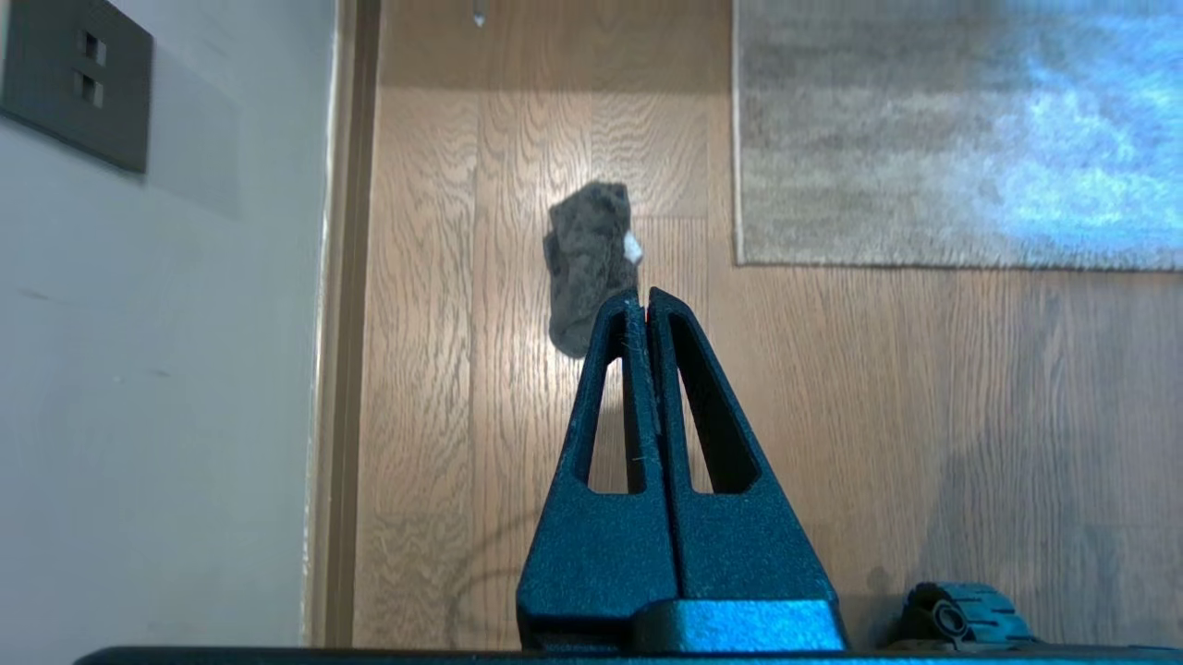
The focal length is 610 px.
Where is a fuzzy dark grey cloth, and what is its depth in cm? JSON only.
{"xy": [593, 273], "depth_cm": 63.7}
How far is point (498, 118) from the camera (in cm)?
66.5
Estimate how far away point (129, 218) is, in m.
0.339
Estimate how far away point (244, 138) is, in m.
0.449
